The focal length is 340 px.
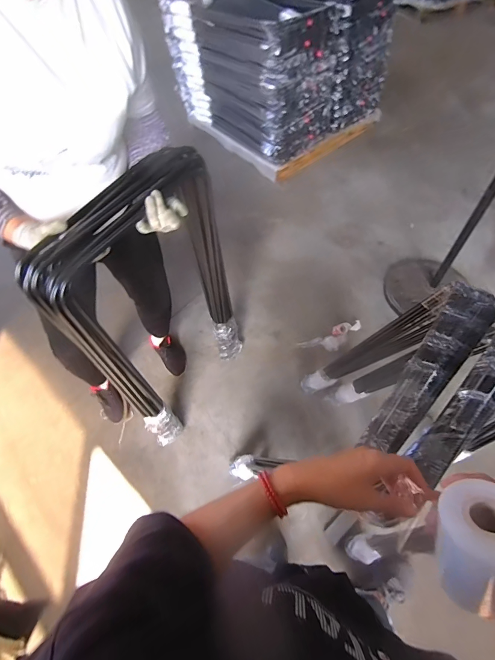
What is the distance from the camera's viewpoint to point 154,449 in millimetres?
1378

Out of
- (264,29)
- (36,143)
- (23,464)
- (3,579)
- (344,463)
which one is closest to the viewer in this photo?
(344,463)

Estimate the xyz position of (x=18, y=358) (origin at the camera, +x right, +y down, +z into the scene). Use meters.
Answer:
(-1.076, 0.135, 1.617)

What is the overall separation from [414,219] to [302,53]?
3.458 ft

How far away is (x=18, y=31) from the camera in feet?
1.743

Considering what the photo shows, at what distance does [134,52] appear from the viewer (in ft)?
2.154

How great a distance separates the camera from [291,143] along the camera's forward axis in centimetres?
210.7

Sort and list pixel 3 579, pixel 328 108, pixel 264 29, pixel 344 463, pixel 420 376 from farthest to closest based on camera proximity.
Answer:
pixel 328 108, pixel 264 29, pixel 3 579, pixel 420 376, pixel 344 463

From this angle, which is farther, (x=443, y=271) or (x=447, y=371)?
(x=443, y=271)

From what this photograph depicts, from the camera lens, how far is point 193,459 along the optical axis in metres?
1.351

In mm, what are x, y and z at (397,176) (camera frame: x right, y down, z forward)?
(922, -944, 2117)

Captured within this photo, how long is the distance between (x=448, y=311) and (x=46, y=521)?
1.449m

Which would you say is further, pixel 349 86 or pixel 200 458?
pixel 349 86

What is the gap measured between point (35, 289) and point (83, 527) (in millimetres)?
1023

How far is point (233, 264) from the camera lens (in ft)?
5.913

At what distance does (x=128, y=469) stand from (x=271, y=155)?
1880mm

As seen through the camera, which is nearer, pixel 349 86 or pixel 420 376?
pixel 420 376

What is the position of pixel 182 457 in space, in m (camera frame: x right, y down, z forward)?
(-0.258, 0.504, 1.359)

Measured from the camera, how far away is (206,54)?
6.628 feet

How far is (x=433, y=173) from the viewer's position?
84.84 inches

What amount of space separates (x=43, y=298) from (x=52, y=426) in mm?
1023

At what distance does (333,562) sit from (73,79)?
1437 millimetres

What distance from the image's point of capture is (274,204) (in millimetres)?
2134
